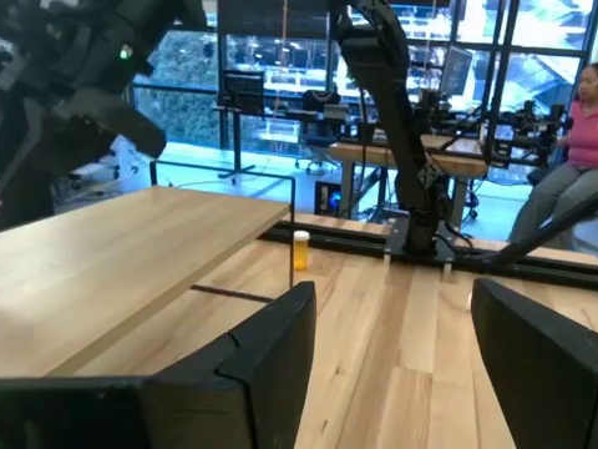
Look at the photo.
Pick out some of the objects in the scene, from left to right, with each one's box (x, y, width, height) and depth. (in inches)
black office chair: [295, 90, 46, 83], 164.9 in
black computer monitor: [439, 46, 34, 50], 135.7 in

